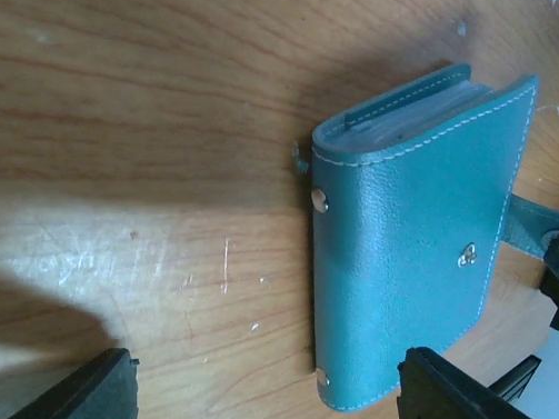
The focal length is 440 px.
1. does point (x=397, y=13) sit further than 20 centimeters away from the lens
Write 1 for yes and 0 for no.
0
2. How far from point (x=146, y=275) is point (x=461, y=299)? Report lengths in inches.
My estimate is 4.7 inches.
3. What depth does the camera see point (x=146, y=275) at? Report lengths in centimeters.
It's roughly 9.2 centimeters from the lens.
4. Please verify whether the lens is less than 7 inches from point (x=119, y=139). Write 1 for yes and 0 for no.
1
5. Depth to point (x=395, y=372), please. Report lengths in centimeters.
Roughly 15.5 centimeters.
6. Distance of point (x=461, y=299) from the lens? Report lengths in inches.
6.4 inches, roughly.
